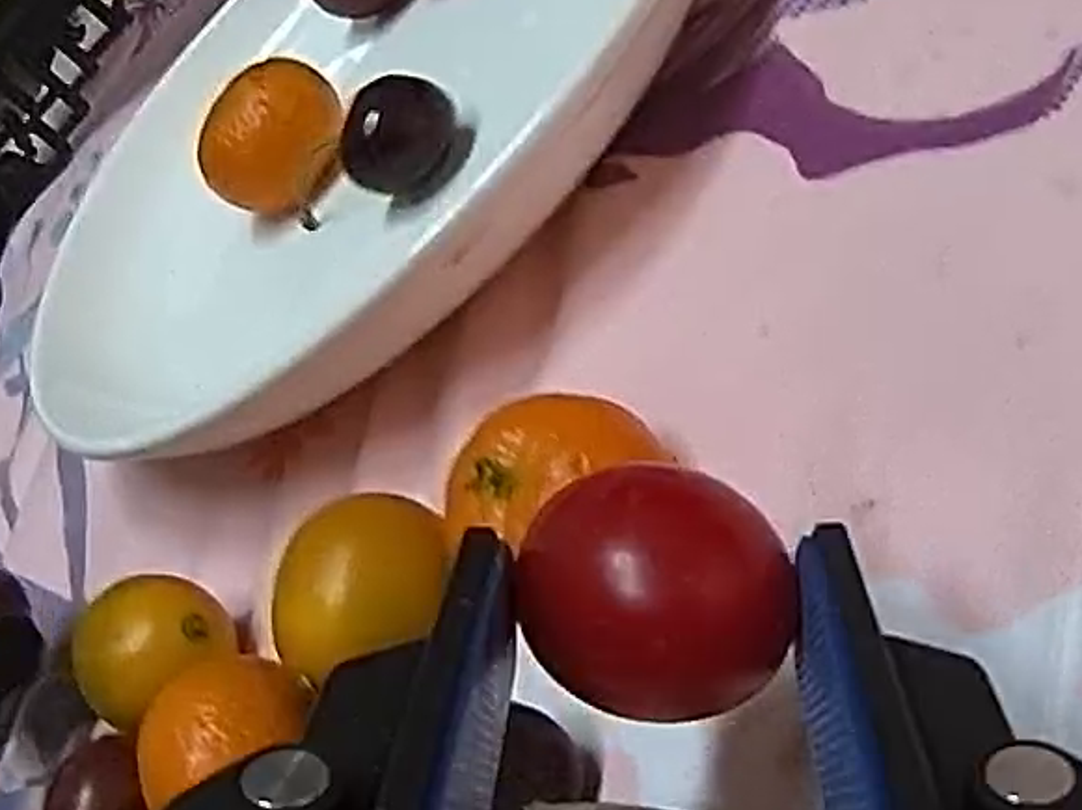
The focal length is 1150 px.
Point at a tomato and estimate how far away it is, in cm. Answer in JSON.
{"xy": [650, 581], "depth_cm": 11.2}
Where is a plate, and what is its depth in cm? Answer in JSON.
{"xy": [194, 321], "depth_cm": 31.7}
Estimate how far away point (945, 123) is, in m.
0.199
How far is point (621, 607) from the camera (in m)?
0.113
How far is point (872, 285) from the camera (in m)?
0.188
